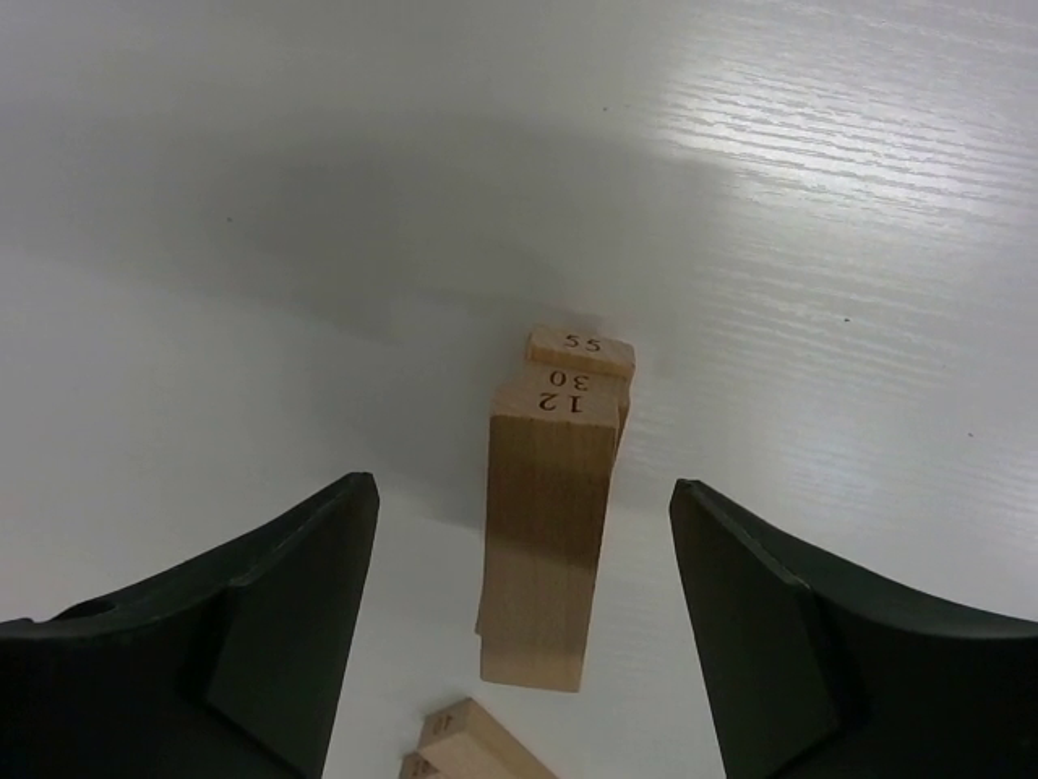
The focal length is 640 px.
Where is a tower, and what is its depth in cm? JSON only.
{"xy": [552, 520], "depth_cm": 13.3}
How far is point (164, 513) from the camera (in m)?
0.216
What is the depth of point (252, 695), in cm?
8.3
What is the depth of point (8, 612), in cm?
24.7
